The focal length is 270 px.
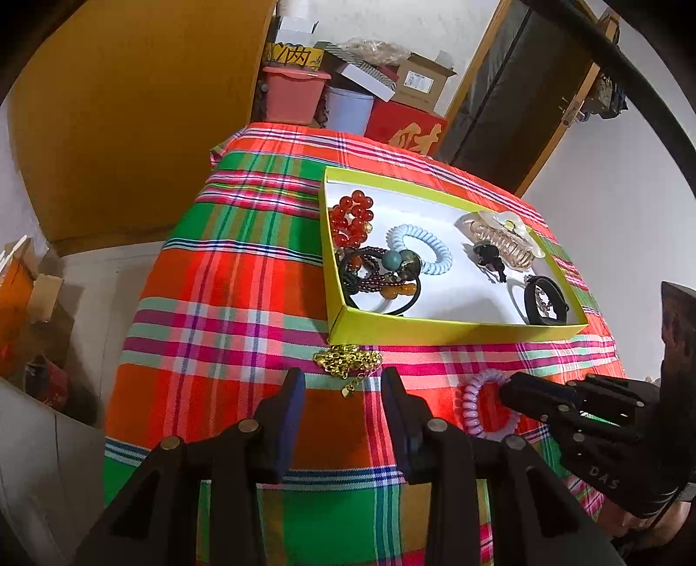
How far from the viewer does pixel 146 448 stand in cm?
8.5

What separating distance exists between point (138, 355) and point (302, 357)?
0.301 ft

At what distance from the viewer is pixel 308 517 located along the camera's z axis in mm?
91

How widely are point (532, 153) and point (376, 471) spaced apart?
2136 mm

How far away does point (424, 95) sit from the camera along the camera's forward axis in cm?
84.7

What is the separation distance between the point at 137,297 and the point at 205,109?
0.542 metres

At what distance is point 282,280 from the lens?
163mm

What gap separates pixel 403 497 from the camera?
0.348 ft

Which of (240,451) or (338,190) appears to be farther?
(338,190)

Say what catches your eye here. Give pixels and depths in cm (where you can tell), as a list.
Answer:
- wooden cabinet (130, 109)
- yellow-green tray (457, 328): 14.3 cm
- pink tub (296, 93): 64.8 cm
- gold chain (348, 361)
- purple coil tie (483, 405)

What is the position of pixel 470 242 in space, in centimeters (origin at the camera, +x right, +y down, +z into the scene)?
(13.3, -6.5, 25.6)

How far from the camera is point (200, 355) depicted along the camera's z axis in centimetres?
12.1

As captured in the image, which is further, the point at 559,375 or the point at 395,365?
the point at 559,375

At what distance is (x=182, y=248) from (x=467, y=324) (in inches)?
7.35

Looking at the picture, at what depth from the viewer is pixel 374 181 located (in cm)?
22.2

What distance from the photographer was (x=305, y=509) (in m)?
0.094

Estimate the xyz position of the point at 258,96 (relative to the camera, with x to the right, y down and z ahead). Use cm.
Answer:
(-24.5, -58.4, 55.6)

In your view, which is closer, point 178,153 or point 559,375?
point 559,375
